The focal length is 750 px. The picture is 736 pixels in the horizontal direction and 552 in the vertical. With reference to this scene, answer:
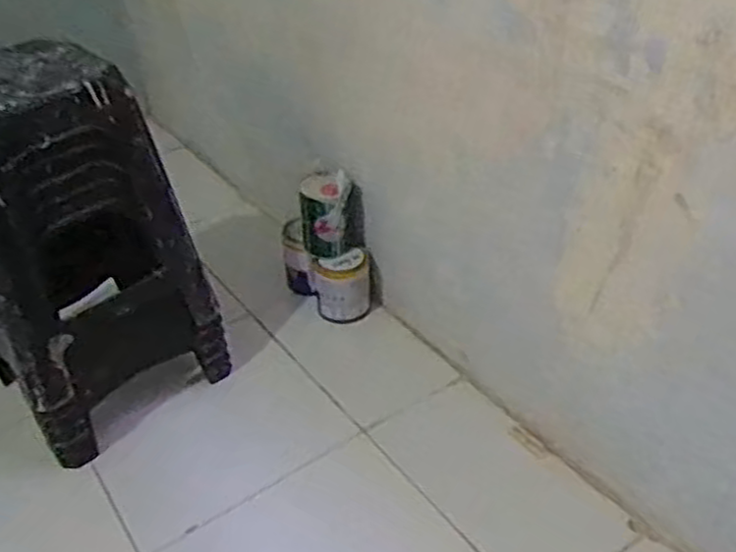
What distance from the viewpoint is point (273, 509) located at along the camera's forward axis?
121.3cm

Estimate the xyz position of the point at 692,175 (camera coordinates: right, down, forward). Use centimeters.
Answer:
(34.9, -10.9, 82.5)

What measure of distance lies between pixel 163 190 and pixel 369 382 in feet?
1.71

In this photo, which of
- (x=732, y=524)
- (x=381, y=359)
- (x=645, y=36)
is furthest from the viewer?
(x=381, y=359)

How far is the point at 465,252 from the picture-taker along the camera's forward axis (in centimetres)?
130.8

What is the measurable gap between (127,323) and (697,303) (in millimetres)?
864

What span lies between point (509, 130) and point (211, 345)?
2.203 ft

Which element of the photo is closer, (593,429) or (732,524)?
(732,524)

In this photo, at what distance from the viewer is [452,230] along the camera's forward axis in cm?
132.2

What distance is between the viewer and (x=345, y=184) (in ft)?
4.63

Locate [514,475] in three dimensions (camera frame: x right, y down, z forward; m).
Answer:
(0.248, 0.339, 1.285)

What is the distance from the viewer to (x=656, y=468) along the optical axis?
109.6 centimetres

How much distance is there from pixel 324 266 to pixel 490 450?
18.71 inches

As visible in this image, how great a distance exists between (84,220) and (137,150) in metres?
0.15

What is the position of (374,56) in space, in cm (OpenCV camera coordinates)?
(1.3, -43.8, 150.2)

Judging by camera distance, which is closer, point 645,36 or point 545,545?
point 645,36

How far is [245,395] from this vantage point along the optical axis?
133.5cm

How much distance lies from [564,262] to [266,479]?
0.59 metres

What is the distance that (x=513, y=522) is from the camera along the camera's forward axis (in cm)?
126.0

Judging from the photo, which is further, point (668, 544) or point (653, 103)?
point (668, 544)

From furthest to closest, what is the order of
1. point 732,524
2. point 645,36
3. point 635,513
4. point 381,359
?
point 381,359
point 635,513
point 732,524
point 645,36

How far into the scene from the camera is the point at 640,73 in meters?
0.82

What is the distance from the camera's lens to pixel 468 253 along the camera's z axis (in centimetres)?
130.1
